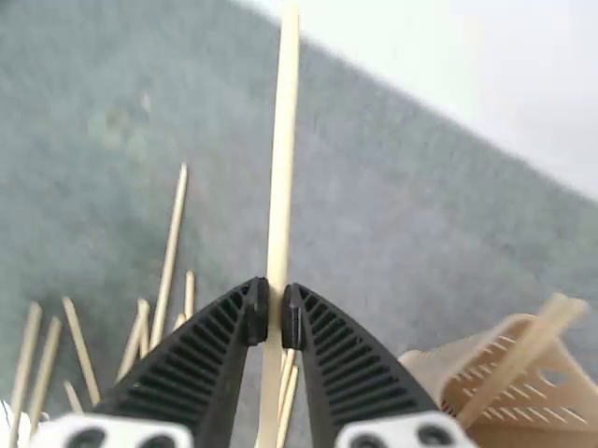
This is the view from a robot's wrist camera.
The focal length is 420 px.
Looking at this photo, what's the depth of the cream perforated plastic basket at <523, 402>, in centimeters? 26 centimeters
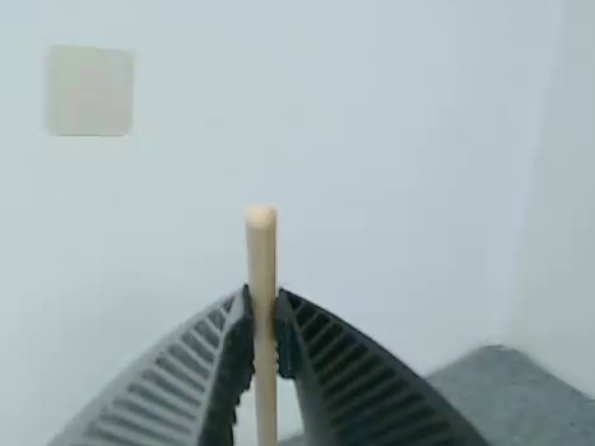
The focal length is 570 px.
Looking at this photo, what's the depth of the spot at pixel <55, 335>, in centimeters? 43 centimeters
